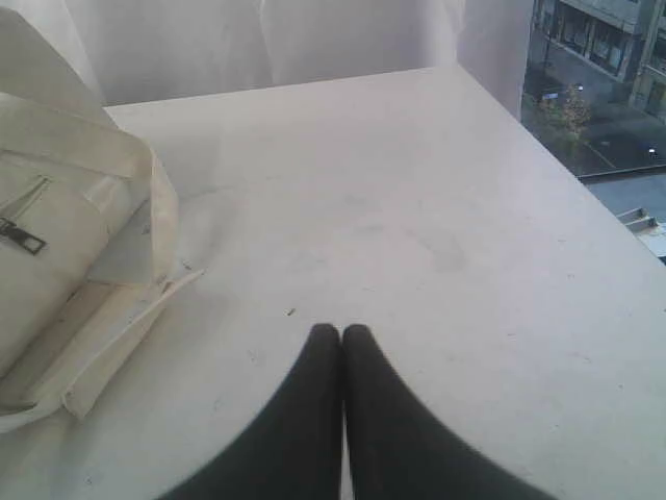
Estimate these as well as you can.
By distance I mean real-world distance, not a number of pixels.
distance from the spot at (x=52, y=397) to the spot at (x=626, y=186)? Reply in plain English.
The distance from the spot at (x=52, y=397) to the spot at (x=626, y=186) is 193.7cm.

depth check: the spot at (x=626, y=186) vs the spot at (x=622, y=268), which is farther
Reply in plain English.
Of the spot at (x=626, y=186) and the spot at (x=622, y=268), the one sitting further away is the spot at (x=626, y=186).

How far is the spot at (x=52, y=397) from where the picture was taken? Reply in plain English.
The distance between the lens and the spot at (x=52, y=397) is 28.1cm.

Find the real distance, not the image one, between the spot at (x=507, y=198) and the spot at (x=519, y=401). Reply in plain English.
From the spot at (x=507, y=198) to the spot at (x=519, y=401) it is 20.8cm.

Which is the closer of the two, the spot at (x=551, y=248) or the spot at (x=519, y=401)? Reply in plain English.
Between the spot at (x=551, y=248) and the spot at (x=519, y=401), the one that comes first in depth is the spot at (x=519, y=401).

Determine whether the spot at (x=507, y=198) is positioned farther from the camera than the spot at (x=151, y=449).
Yes.

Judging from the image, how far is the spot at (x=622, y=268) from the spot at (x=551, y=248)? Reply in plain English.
The estimated distance from the spot at (x=551, y=248) to the spot at (x=622, y=268) is 4.9cm.

